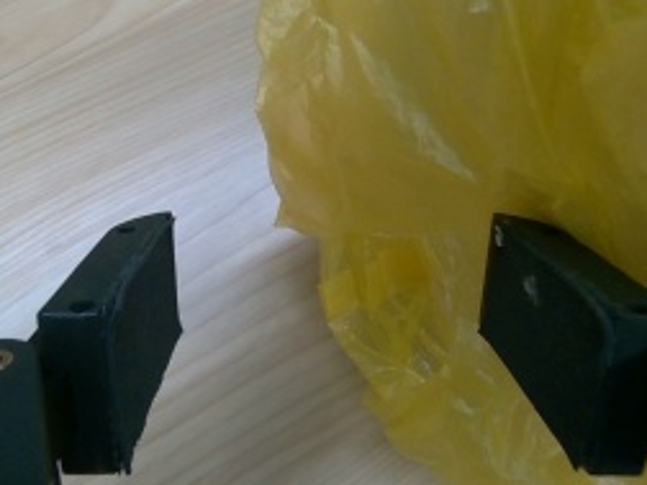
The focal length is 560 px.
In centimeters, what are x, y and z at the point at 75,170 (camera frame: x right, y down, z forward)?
(-8.0, -2.3, 17.2)

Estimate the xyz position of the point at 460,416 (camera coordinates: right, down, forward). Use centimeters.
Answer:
(2.9, 3.8, 12.4)

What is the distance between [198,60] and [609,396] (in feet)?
0.554

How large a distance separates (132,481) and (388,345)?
7.6 centimetres

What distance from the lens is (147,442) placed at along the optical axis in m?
0.148

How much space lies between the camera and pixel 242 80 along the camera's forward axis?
0.194m

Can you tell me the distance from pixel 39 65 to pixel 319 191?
0.126 metres

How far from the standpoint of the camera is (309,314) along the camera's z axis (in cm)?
16.8

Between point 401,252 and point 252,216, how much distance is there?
62mm

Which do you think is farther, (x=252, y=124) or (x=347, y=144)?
(x=252, y=124)

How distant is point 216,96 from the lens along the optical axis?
0.190 m

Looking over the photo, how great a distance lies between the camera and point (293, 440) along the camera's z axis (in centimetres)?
15.5

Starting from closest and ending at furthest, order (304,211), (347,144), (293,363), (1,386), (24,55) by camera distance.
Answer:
(1,386), (347,144), (304,211), (293,363), (24,55)

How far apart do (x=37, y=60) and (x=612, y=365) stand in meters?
0.192

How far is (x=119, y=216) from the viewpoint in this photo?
0.169 meters

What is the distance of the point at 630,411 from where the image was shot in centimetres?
7.3

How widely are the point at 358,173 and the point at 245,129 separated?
3.55 inches

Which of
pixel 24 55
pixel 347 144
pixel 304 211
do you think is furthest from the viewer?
pixel 24 55

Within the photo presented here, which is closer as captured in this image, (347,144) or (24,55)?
(347,144)

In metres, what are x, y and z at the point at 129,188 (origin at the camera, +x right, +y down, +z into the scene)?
(-0.062, -0.017, 0.173)

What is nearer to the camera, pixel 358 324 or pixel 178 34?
pixel 358 324

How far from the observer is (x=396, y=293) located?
13.8cm

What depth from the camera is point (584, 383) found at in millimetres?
75
